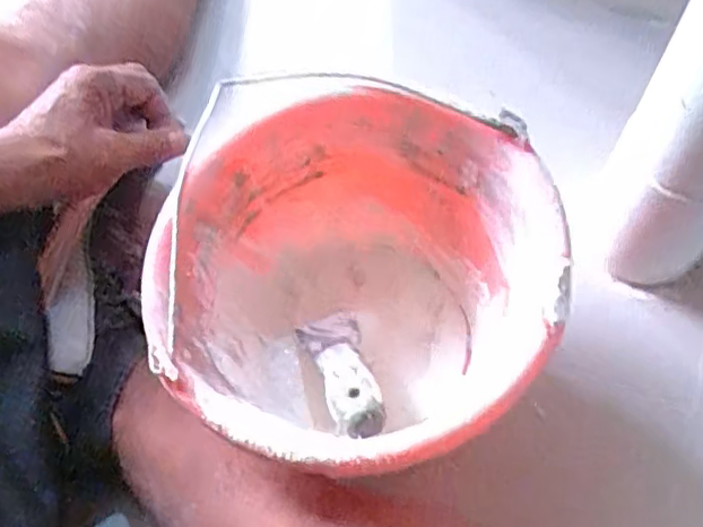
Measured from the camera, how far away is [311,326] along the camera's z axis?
53.5cm

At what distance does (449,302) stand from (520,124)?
18.1 centimetres

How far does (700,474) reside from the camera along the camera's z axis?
48.9 centimetres

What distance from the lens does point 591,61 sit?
523 millimetres

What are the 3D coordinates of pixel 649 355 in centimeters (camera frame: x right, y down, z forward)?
(22.3, 6.9, 51.7)

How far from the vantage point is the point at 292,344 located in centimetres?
53.7

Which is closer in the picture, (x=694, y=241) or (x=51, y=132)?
(x=51, y=132)

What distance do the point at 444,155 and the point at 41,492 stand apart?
350 mm

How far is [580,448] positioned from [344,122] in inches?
11.20

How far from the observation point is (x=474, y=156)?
1.527 feet

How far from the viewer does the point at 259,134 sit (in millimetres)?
456

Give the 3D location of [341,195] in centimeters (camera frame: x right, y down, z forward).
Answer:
(-0.7, -5.2, 52.7)

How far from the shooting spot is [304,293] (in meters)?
0.548

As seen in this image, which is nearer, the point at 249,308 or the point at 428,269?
the point at 249,308

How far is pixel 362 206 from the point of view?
54.2 cm

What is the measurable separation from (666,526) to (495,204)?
0.827ft

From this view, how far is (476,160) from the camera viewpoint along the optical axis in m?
0.462

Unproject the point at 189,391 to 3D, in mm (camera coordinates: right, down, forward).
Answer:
(-88, 69, 372)

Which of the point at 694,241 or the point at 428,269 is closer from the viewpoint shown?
the point at 694,241

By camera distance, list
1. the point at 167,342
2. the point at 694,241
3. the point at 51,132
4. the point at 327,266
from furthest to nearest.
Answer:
the point at 327,266 > the point at 694,241 > the point at 51,132 > the point at 167,342

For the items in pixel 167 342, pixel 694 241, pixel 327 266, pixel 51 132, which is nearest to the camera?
pixel 167 342

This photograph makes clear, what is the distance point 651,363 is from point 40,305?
437 mm

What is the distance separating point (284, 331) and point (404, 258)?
11.5 cm
